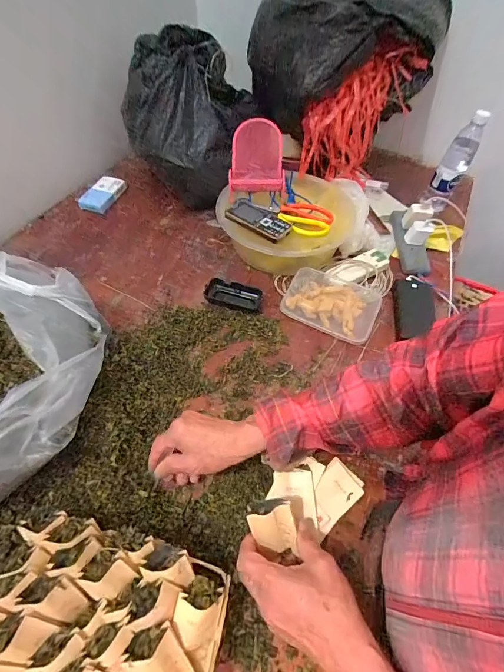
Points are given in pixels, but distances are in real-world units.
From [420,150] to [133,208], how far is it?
0.766 m

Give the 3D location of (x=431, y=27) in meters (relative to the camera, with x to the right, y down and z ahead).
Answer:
(0.424, -0.729, 0.801)

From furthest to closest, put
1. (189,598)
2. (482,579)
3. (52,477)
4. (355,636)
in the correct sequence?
(52,477) → (189,598) → (355,636) → (482,579)

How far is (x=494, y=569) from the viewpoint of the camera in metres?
0.228

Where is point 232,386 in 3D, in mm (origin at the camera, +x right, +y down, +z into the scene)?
(-32, 85, 563)

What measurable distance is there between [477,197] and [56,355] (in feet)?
3.264

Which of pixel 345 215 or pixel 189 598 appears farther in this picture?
pixel 345 215

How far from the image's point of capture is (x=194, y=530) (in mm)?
434

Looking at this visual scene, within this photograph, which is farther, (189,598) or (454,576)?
(189,598)

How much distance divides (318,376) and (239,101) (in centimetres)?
63.5

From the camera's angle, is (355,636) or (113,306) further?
(113,306)

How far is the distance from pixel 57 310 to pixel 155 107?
1.735ft

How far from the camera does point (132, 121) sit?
77.1 cm

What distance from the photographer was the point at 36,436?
1.189 feet

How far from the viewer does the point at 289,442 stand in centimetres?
38.8

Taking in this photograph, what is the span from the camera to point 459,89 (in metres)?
0.743

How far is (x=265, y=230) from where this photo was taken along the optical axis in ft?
2.019

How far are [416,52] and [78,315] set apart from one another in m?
0.823

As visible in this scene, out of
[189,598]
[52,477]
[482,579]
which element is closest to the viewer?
[482,579]

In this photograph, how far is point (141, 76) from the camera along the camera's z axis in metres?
0.734

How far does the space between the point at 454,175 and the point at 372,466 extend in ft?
2.243

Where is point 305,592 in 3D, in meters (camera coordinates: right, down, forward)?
(0.052, 0.245, 0.324)

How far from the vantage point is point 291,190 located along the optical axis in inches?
28.67
